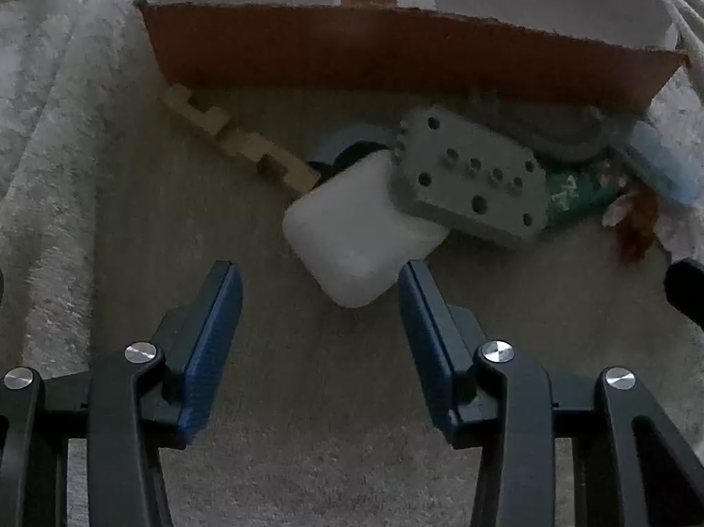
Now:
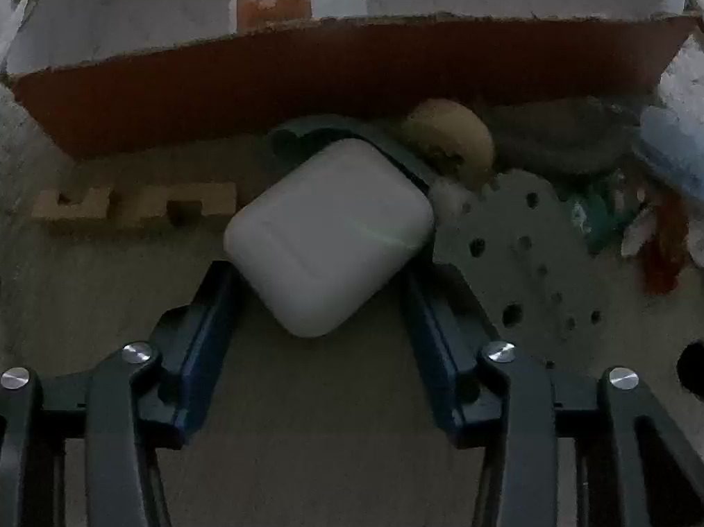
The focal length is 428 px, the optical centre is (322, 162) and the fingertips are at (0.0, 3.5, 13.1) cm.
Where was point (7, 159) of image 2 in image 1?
[110, 76]
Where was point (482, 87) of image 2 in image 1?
[510, 83]
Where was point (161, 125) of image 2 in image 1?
[264, 70]
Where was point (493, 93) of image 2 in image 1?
[516, 90]
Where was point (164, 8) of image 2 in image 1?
out of view
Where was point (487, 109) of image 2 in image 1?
[510, 101]
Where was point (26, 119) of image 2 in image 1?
[133, 47]
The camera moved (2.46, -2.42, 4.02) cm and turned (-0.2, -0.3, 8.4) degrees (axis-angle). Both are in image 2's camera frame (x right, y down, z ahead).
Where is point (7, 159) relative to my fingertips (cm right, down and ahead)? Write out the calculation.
In image 1: (110, 76)
Lens distortion: too large to triangulate
Depth ≈ 13.6 cm
Right of the camera ≈ -12.5 cm
Down from the camera ≈ -0.1 cm
From the fingertips = (right, down, depth) - fingertips = (-12.5, -0.1, 13.6) - (0.0, 3.5, 13.1) = (-12.5, -3.6, 0.5) cm
Between the fingers? no
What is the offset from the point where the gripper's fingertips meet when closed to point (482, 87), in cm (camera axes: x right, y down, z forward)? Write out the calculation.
In image 1: (510, 83)
Lens distortion: too large to triangulate
Depth ≈ 14.3 cm
Right of the camera ≈ 5.7 cm
Down from the camera ≈ -2.7 cm
From the fingertips = (right, down, depth) - fingertips = (5.7, -2.7, 14.3) - (0.0, 3.5, 13.1) = (5.7, -6.2, 1.2) cm
Between the fingers? no
